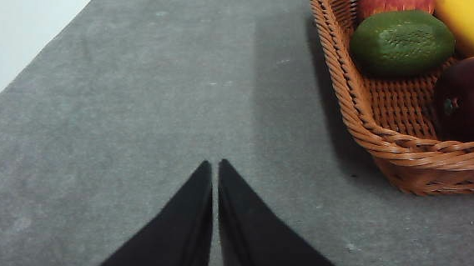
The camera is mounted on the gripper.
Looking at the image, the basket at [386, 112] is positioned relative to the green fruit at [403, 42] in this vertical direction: down.
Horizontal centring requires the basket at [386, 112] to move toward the left.
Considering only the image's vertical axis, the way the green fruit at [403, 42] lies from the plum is up.
